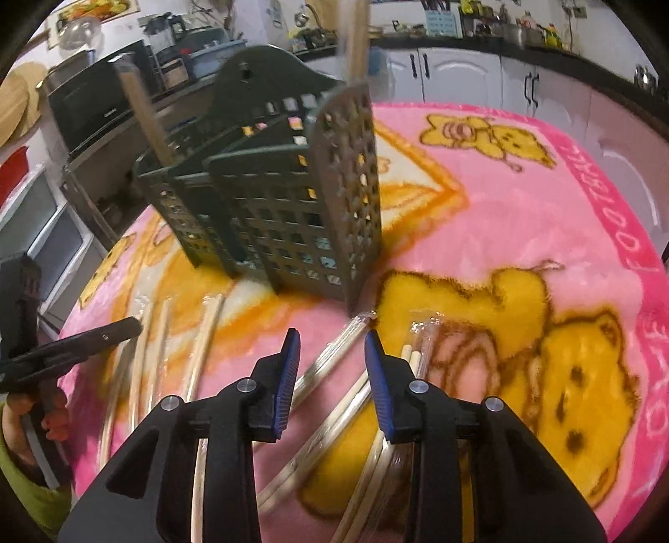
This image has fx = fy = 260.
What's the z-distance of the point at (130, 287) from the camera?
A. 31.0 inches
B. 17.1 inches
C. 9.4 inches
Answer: C
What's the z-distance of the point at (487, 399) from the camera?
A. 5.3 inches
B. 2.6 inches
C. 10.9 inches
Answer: B
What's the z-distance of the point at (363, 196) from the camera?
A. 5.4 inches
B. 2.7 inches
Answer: A
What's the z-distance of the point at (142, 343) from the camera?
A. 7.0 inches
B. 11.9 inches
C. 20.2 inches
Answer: A
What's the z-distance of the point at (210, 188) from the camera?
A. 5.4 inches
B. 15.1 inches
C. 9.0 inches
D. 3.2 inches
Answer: A
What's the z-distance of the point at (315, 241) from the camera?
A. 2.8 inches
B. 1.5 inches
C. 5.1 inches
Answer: C
